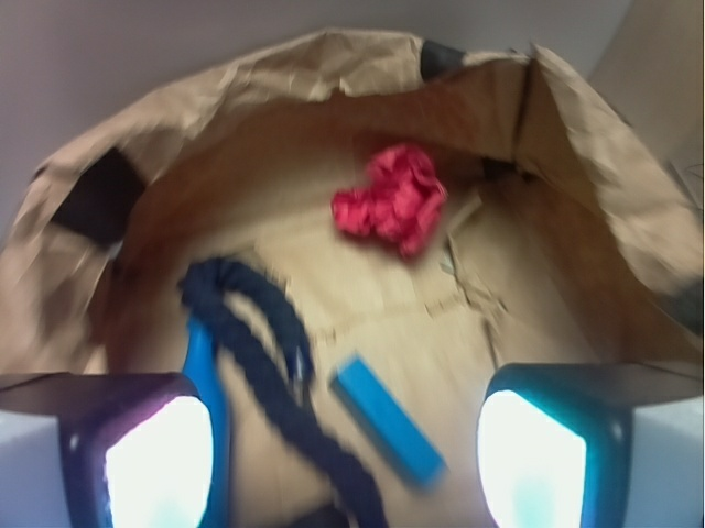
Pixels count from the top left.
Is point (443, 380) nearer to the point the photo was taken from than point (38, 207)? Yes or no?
No
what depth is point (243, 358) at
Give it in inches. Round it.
7 inches
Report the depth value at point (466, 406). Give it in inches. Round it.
7 inches
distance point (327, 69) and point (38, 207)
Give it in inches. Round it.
5 inches
